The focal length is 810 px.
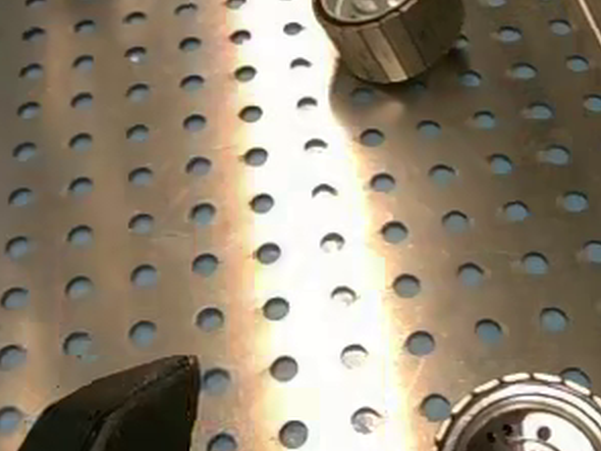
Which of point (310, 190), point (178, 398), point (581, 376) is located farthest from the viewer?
point (310, 190)

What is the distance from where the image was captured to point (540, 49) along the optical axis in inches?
8.30

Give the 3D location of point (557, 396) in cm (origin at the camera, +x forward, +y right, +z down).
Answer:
(14.6, 4.8, 3.3)

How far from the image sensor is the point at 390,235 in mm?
185

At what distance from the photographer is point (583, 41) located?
0.690 ft

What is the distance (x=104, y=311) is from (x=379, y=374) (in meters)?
0.063

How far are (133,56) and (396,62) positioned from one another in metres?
0.074

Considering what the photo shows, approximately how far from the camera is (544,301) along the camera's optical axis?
0.553ft

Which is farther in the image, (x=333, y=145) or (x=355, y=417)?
(x=333, y=145)

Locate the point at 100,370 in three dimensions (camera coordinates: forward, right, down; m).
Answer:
(0.173, -0.042, 0.031)

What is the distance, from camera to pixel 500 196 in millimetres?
186

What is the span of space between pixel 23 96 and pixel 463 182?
0.118 m

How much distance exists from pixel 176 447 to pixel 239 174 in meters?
0.109

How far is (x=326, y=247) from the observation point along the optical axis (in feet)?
0.607

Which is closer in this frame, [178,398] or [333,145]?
[178,398]

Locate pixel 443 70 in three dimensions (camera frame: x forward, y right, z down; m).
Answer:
(0.211, 0.038, -0.041)

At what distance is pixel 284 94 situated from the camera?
21.2 cm

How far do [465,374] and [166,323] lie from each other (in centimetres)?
6.5

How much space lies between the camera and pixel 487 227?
18.2cm

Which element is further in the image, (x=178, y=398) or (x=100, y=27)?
(x=100, y=27)

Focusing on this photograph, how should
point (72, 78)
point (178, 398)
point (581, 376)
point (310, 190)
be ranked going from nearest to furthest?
point (178, 398) → point (581, 376) → point (310, 190) → point (72, 78)

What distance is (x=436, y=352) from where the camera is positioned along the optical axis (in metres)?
0.166

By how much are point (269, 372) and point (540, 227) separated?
6.9 centimetres
